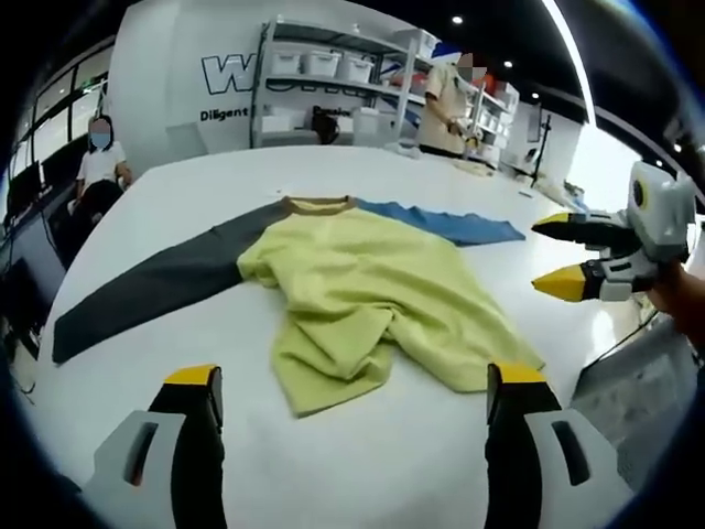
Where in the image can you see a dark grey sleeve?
(154,284)

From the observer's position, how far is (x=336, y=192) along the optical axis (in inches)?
19.22

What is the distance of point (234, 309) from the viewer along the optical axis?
207 mm

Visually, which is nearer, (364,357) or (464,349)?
(364,357)

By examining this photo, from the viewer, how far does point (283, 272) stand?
22.1 centimetres

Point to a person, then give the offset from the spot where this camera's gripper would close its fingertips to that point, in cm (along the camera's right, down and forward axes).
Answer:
[446,105], offset (57.7, -108.2, 105.7)

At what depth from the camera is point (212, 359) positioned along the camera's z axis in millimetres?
159

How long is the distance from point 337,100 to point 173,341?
2.940m

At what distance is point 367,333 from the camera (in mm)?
192

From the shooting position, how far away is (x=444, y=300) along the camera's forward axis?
0.844 ft

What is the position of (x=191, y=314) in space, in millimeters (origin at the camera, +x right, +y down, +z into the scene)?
(-168, 50, 188)

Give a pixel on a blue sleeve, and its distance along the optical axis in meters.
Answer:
[446, 224], 0.441 meters

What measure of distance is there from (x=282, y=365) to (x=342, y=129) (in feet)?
7.574

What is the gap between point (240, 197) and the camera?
41.5 cm

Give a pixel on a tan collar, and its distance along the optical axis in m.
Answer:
[316,204], 0.418 m

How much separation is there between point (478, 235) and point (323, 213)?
1.009 ft

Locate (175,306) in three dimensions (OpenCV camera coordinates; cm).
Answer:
(-19.2, 4.5, 18.8)

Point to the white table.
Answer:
(364, 165)

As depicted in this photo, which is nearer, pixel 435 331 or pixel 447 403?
pixel 447 403

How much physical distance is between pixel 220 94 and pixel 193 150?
831 millimetres

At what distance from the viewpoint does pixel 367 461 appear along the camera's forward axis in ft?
0.392

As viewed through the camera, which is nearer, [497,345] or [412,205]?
[497,345]
